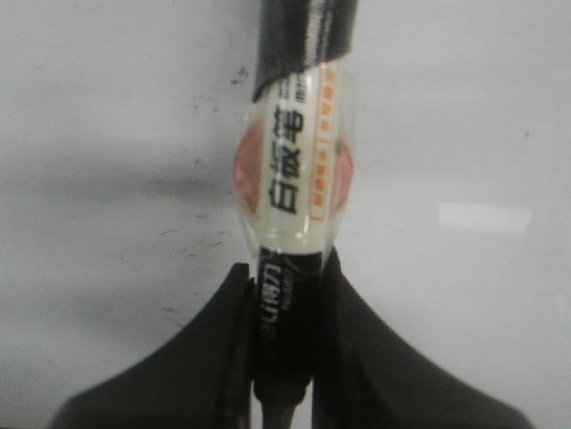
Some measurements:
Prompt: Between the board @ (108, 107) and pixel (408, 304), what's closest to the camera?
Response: The board @ (108, 107) is closer.

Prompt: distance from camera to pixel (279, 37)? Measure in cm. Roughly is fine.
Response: About 9 centimetres.

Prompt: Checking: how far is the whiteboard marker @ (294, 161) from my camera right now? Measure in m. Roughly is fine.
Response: 0.09 metres from the camera.

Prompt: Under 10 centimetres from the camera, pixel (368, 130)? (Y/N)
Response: N

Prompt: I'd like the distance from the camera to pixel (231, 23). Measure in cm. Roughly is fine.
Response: The camera is 14 centimetres from pixel (231, 23).

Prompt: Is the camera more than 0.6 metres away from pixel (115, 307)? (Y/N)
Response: N

